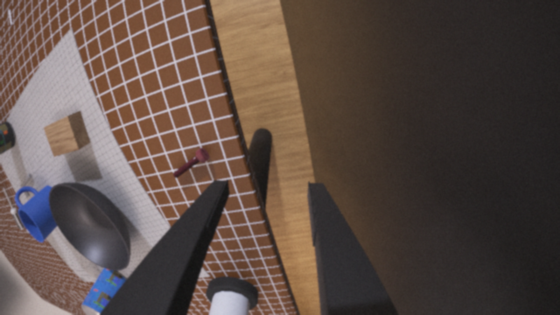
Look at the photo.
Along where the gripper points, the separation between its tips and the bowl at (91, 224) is 9.4 cm.
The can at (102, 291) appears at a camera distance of 29.4 cm.
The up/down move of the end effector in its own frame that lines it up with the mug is 10.4 cm down.
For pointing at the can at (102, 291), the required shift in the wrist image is down.
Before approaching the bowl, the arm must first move 31.3 cm to the left and 15.5 cm down.
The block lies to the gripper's left.
